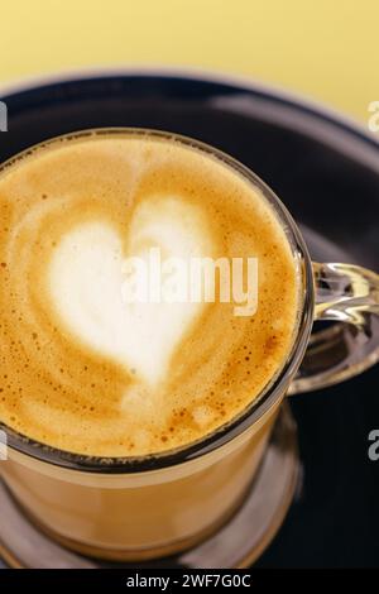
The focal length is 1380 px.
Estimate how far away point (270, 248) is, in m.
0.318
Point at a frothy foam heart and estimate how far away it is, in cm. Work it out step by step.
Location: (104, 283)
Endpoints: (106, 355), (153, 200)
Span in the image = √((153 - 106)² + (355 - 200)²) = 162 px
Actual span ≈ 3.7 cm
Depth = focal length × actual span / span in the image = 1380 × 3.7 / 162 = 31.5 cm
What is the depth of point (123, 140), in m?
0.332
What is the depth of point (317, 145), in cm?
38.3
